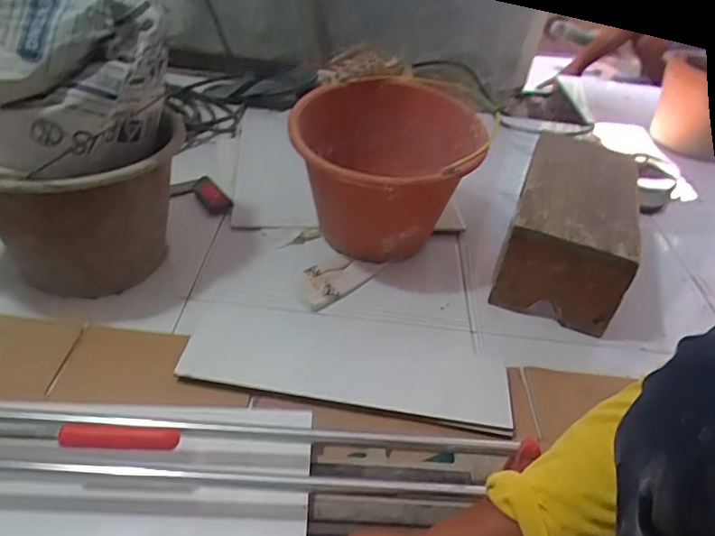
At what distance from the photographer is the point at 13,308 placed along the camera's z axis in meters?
0.713

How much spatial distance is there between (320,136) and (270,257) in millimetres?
209

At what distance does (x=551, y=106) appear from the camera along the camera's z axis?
65.78 inches

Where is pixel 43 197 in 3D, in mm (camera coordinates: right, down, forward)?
(-346, -78, 604)

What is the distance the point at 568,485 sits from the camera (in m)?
0.404

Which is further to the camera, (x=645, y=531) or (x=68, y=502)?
(x=68, y=502)

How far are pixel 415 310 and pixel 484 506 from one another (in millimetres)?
397

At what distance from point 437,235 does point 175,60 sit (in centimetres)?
91.0

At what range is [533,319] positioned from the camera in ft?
2.672

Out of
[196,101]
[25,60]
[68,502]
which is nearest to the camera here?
[68,502]

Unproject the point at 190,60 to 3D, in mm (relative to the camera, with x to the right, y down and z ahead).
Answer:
(-450, -560, 1479)

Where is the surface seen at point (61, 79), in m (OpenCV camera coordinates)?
(-0.322, -0.205, 0.597)

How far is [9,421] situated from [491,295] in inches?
24.19

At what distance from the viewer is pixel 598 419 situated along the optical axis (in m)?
0.437

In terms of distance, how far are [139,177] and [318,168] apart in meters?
0.217

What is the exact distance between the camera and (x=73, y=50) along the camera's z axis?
58.6 centimetres

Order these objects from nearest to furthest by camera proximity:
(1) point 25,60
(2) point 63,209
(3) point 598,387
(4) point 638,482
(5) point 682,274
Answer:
(4) point 638,482 < (1) point 25,60 < (2) point 63,209 < (3) point 598,387 < (5) point 682,274

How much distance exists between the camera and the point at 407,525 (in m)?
0.530

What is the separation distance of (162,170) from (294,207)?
63.2cm

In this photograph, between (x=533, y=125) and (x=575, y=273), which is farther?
(x=533, y=125)

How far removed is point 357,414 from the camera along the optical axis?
2.068ft

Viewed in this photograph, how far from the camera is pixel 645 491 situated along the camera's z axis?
23.9 cm

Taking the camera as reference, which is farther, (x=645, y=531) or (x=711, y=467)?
(x=645, y=531)
